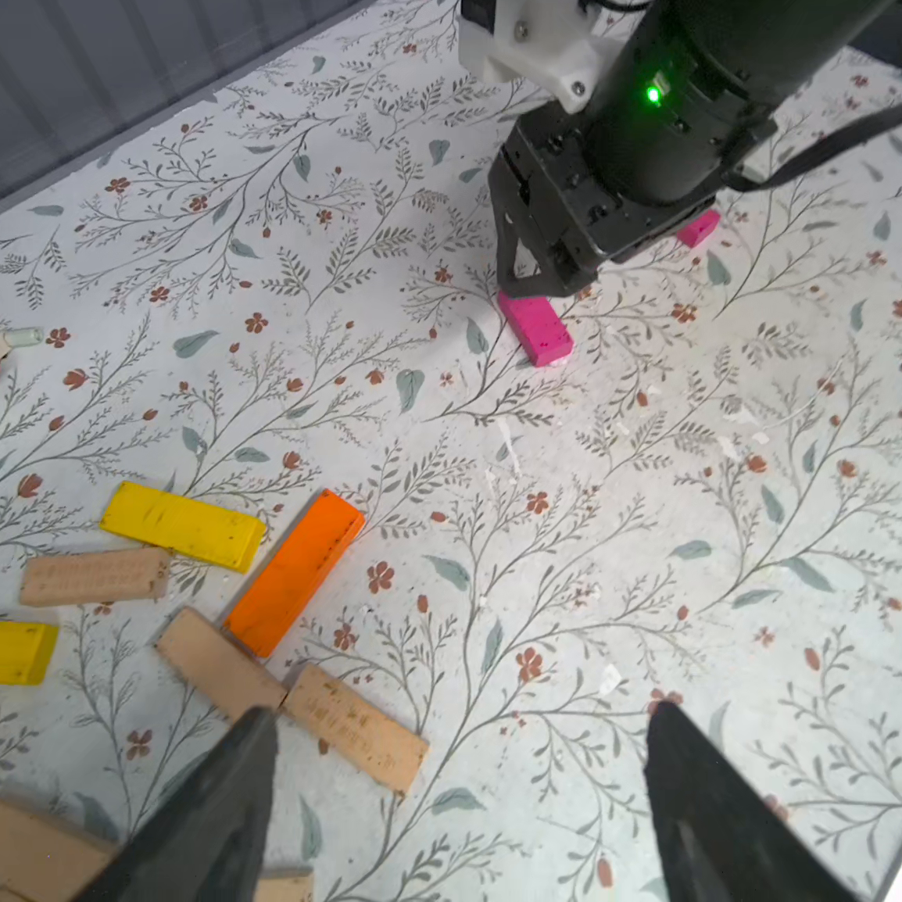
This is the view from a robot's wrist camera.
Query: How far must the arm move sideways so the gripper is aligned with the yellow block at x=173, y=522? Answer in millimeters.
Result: 165 mm left.
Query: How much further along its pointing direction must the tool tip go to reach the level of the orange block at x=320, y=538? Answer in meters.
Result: 0.182 m.
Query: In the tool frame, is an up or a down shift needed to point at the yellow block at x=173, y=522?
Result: Down.
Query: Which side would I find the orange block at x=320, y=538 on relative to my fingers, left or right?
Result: Left.
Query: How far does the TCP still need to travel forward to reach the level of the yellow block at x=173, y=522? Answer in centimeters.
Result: 18.9 cm.
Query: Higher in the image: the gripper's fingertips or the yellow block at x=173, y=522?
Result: The yellow block at x=173, y=522.
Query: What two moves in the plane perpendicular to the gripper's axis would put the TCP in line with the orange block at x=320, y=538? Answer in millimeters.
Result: 79 mm left, 101 mm down.
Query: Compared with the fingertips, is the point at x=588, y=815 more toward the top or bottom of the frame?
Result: Bottom.
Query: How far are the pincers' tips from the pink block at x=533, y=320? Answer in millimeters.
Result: 297 mm.
